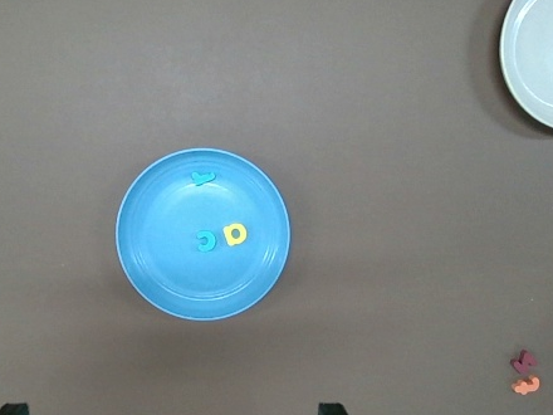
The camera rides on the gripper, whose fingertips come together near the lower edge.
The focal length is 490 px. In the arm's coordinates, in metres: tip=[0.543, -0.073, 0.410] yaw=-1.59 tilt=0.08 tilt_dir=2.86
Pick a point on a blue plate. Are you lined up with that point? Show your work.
Blue plate: pixel (204, 233)
Spot straight below the gripper: (204, 226)
Offset right in the image ≈ -0.001 m
Offset up in the image ≈ -0.009 m
Image right, in the arm's axes = (cos(yaw), sin(yaw)) = (cos(-1.59), sin(-1.59)) = (-0.019, -1.000)
Image up, in the arm's axes = (-sin(yaw), cos(yaw)) = (1.000, -0.019)
Move = offset right · image right + offset up · image up = -0.001 · (-0.019, -1.000) + (-0.009) · (1.000, -0.019) = (-0.009, 0.001) m
Target = tip + move = (0.543, -0.073) + (-0.009, 0.001) = (0.534, -0.072) m
Length of the move = √((-0.009)² + 0.001²) = 0.009 m
Lined up (within 0.02 m)? 0.009 < 0.02, so yes
